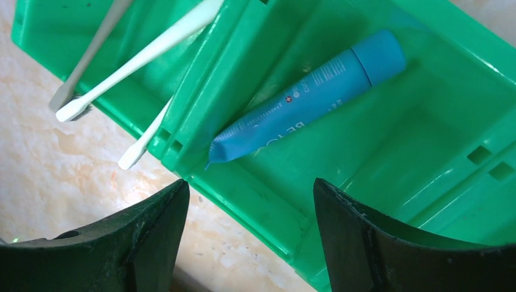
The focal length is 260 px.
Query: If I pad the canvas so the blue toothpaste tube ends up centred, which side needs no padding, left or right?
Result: left
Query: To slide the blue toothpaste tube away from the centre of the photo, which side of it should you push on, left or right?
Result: left
